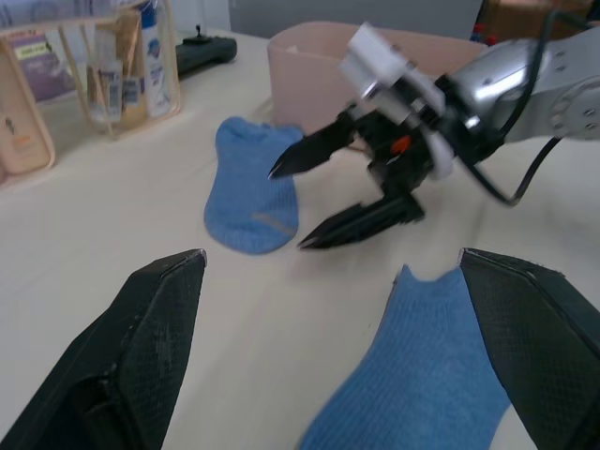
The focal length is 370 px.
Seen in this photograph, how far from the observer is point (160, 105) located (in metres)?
0.47

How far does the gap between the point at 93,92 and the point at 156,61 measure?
0.08 m

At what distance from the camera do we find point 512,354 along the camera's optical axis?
77mm

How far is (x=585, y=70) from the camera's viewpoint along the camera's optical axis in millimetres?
217

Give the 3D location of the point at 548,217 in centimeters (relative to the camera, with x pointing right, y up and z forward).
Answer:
(22.5, 0.6, 33.0)

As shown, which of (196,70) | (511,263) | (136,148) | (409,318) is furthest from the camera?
(196,70)

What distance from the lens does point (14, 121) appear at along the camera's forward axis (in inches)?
13.54

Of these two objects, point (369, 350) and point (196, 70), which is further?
point (196, 70)

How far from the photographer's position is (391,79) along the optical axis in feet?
0.65

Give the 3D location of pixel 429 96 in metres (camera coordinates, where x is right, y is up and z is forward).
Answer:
(0.076, 0.073, 0.213)

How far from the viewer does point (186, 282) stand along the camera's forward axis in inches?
3.31

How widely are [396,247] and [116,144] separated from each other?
338 mm

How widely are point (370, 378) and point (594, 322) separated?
15.6cm

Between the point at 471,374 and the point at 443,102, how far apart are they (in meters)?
0.17

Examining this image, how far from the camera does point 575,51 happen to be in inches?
8.84

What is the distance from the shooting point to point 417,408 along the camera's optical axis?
0.618 ft

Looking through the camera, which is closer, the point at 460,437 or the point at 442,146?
the point at 460,437

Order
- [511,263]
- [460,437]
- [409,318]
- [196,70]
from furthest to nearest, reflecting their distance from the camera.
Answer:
[196,70]
[409,318]
[460,437]
[511,263]

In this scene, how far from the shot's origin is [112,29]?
38.1 cm

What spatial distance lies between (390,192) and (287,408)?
14.8 cm

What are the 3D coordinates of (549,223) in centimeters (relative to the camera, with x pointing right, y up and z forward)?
(22.1, 0.0, 32.3)

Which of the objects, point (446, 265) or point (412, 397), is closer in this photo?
point (412, 397)

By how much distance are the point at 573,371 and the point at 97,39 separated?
1.434 feet
